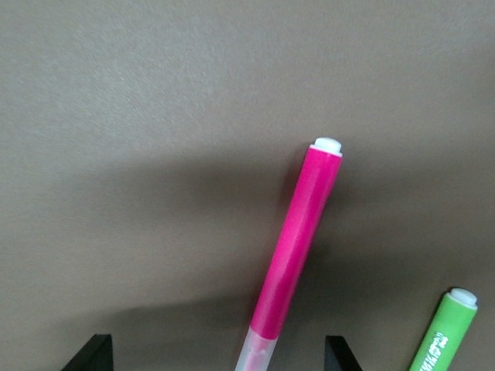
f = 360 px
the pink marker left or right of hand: Right
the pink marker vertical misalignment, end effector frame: Up 4.8 centimetres
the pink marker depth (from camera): 15.2 centimetres
